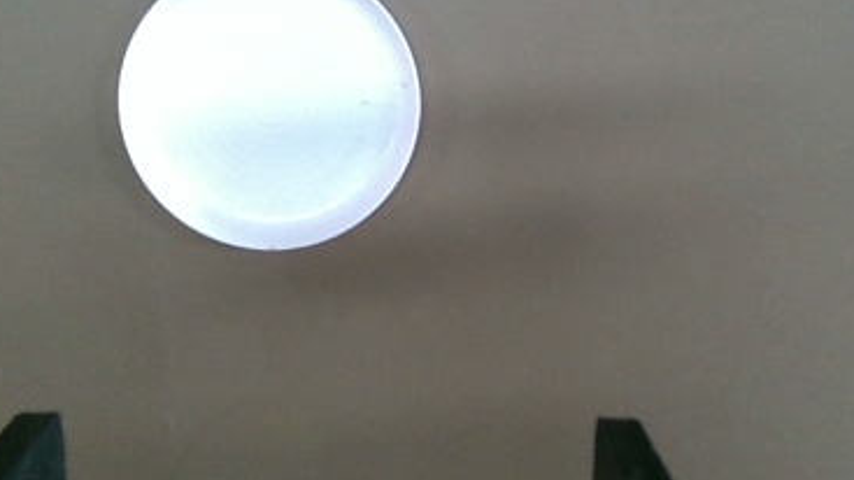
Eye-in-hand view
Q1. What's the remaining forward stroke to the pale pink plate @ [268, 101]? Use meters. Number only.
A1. 0.411

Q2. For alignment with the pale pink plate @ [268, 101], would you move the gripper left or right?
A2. left

